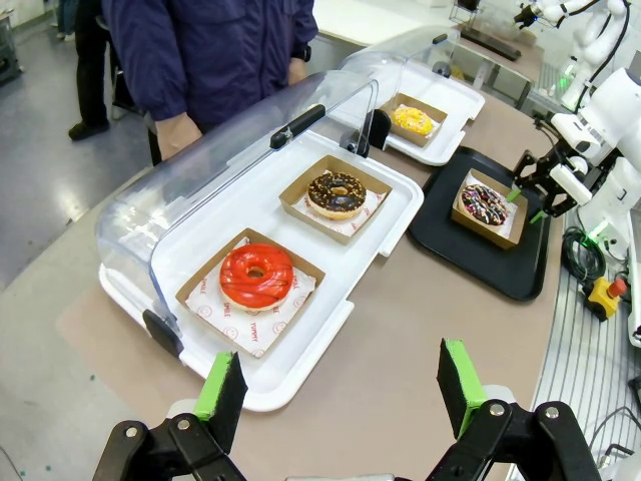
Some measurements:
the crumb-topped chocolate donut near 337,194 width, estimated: 8.9 cm
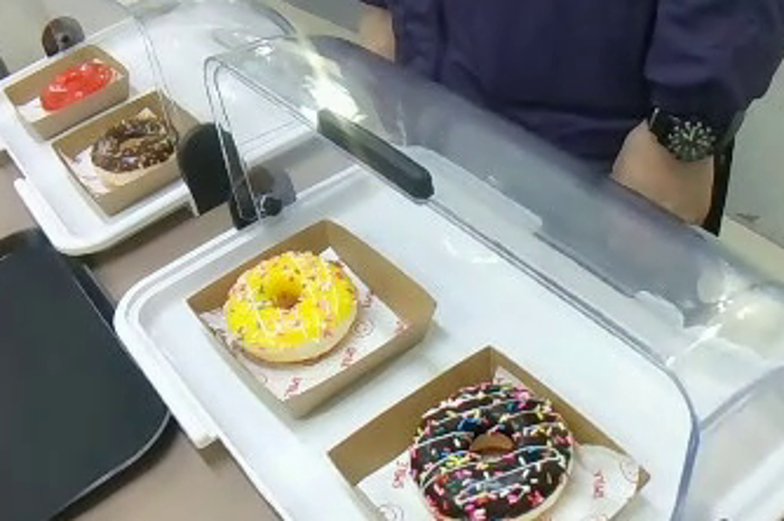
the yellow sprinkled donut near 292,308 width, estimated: 8.7 cm
